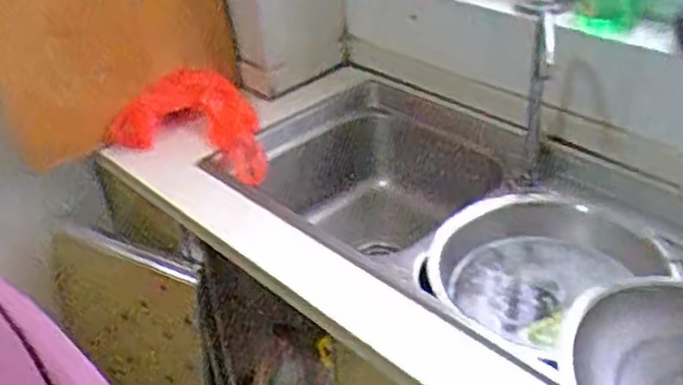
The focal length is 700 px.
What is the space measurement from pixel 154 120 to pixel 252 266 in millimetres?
402

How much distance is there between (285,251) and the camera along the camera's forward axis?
3.514 feet

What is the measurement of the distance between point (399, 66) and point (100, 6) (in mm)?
575

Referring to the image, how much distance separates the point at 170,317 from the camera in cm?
138.0

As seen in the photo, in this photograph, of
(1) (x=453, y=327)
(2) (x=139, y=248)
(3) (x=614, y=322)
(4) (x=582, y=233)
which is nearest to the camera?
(3) (x=614, y=322)

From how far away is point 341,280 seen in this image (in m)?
1.013

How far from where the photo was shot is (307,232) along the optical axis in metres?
1.052

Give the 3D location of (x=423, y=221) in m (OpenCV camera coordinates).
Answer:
(0.213, 0.075, 1.827)

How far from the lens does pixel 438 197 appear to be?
167.0cm

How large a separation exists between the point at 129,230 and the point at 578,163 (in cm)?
81.3

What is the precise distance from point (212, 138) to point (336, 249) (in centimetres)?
39.9

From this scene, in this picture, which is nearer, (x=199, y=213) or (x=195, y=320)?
(x=199, y=213)

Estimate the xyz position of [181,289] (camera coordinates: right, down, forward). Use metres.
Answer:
(-0.305, 0.184, 1.335)

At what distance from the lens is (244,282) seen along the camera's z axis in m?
1.262

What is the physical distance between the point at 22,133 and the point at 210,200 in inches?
17.73

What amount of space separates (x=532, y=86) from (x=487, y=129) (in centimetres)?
31.4

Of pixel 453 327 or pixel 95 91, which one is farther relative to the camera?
pixel 95 91

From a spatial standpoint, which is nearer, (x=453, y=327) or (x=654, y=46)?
(x=453, y=327)

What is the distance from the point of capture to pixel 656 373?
0.687 metres

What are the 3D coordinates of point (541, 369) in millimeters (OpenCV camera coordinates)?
(227, 201, 794)

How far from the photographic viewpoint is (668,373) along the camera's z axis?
2.253 ft

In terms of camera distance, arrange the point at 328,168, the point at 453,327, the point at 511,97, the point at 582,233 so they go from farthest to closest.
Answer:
the point at 328,168
the point at 511,97
the point at 582,233
the point at 453,327

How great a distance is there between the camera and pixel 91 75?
4.045ft
